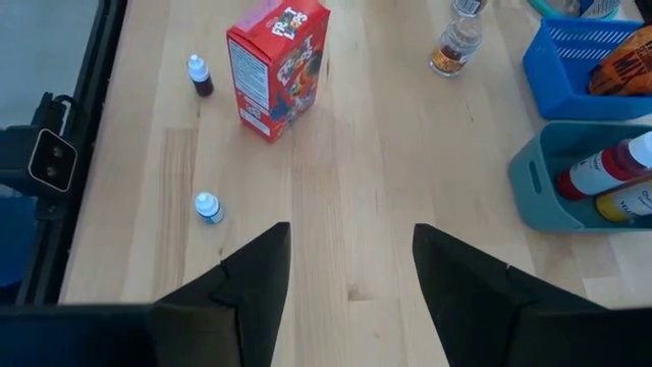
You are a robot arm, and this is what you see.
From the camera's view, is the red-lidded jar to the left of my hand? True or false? false
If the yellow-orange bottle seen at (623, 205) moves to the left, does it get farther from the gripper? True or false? false
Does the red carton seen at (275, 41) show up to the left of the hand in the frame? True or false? true
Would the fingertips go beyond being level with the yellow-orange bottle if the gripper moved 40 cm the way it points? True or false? true
